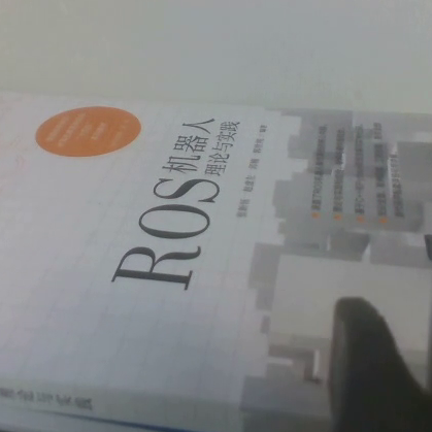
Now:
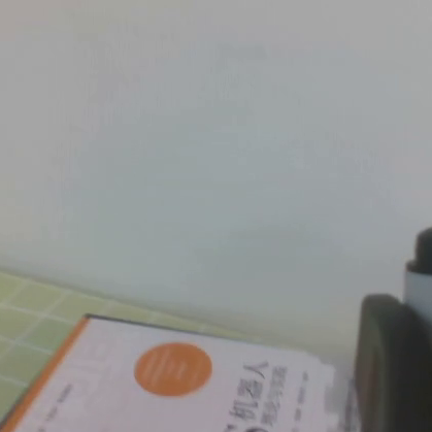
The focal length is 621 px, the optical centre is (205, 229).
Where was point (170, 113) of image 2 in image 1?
out of view
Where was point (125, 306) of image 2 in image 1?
hidden
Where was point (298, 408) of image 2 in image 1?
[254, 158]
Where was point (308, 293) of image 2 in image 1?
[266, 65]
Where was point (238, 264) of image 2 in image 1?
[177, 35]
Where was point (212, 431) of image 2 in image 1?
[139, 186]
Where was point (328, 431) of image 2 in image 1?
[294, 176]
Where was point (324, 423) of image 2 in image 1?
[288, 169]
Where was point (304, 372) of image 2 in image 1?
[262, 125]
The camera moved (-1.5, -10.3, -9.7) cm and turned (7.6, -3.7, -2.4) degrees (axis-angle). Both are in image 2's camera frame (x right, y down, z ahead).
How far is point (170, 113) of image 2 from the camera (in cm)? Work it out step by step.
Same point in image 1: out of view, so can't triangulate
Depth: about 48.4 cm
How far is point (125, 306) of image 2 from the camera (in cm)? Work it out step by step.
Same point in image 1: hidden, so can't triangulate
Depth: about 58.6 cm
